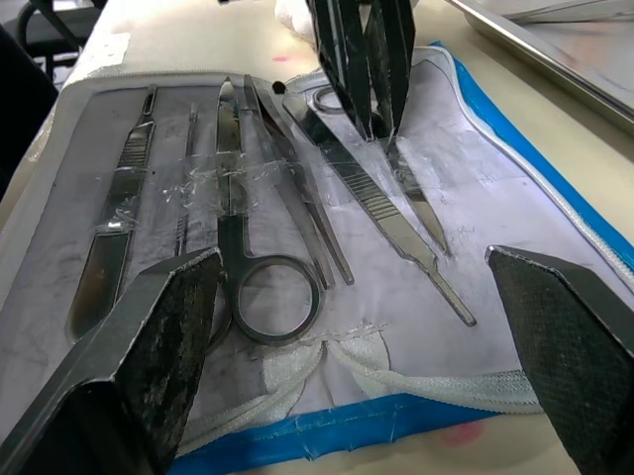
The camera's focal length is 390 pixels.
Estimate the distance from the camera to the point at (455, 187).
(A) 0.225 metres (B) 0.072 metres (C) 0.127 metres (D) 0.398 metres
Answer: C
Please tell me the depth of the point at (213, 340) as seen from the camera.
(A) 0.093 metres (B) 0.186 metres (C) 0.371 metres
Answer: A
depth of the point at (218, 300)
(A) 0.100 metres (B) 0.212 metres (C) 0.047 metres
Answer: A
Compute the depth of the point at (382, 400) in camera coordinates.
(A) 0.048 metres (B) 0.084 metres
Answer: B
If I'm looking through this camera, how far away is the point at (85, 287)?
(A) 0.012 metres (B) 0.050 metres (C) 0.025 metres (D) 0.103 metres
Answer: D
Tell me the distance from the viewpoint to the point at (213, 389).
(A) 0.085 metres (B) 0.123 metres (C) 0.059 metres
Answer: A
Is the point at (234, 238) more than 0.21 metres from where the picture was taken?
(A) Yes (B) No
Answer: B
Measure how far the point at (234, 238) and the point at (213, 389) are from each other.
(A) 0.030 metres (B) 0.020 metres (C) 0.061 metres (D) 0.043 metres
Answer: D
